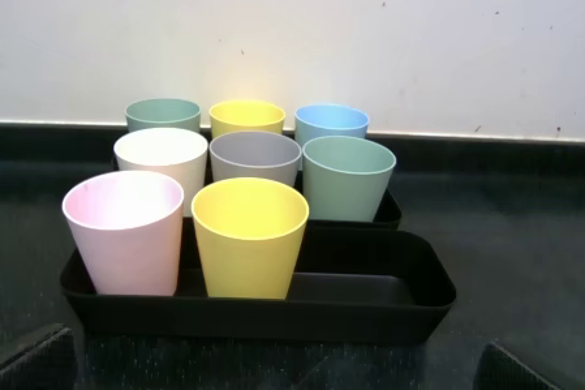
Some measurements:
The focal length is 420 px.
> Which thirds line would the pink cup located at (123,206) have to cross the centre of the frame to reach: right or left?
Right
> If the arm on the image's left takes whichever of the two is further left, which does it take, the pink cup located at (123,206) or the yellow cup located at (250,210)?
The pink cup
